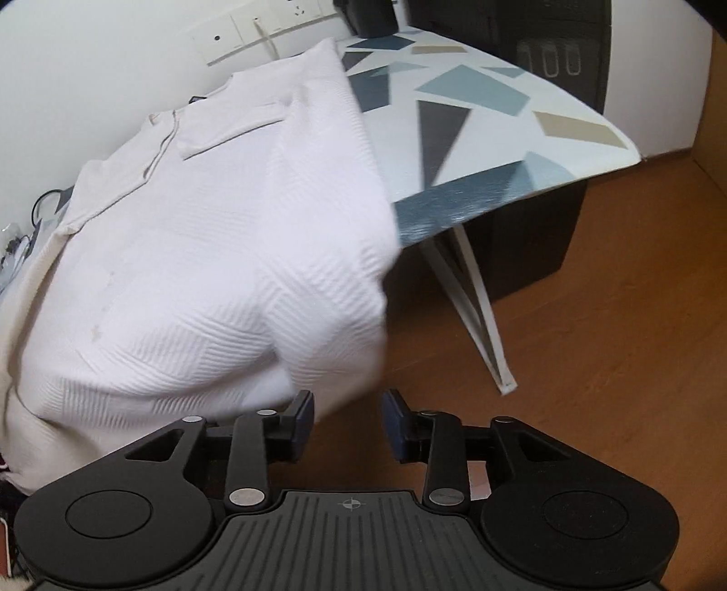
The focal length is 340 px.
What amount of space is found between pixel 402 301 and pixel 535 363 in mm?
448

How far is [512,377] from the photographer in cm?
83.0

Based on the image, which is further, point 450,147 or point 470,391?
point 470,391

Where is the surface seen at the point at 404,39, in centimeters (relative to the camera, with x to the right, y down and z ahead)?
(8.4, -50.0, 45.8)

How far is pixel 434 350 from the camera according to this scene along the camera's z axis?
0.94 metres

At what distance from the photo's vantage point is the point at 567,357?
0.83 meters

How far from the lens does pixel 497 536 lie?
0.04m

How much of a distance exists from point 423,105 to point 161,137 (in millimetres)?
425

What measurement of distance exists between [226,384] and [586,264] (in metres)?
1.14

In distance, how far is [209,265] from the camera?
241 mm

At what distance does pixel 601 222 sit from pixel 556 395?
72.4 centimetres

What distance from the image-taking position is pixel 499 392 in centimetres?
83.6

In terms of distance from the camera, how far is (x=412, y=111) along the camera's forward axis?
297 millimetres

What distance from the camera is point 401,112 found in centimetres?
29.9

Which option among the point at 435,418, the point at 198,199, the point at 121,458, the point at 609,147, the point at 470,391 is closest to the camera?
the point at 121,458

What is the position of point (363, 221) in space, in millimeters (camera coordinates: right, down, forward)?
(4, -64, 223)

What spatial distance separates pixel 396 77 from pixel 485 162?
22.8 centimetres

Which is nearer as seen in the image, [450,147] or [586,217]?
[450,147]

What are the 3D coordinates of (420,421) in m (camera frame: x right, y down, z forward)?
(0.018, 0.031, 0.094)

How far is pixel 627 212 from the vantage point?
3.294 ft

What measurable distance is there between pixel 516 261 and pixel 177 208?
789mm

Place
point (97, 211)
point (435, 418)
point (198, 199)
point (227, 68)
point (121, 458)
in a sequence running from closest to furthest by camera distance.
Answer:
1. point (121, 458)
2. point (435, 418)
3. point (198, 199)
4. point (97, 211)
5. point (227, 68)

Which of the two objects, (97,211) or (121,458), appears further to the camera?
(97,211)
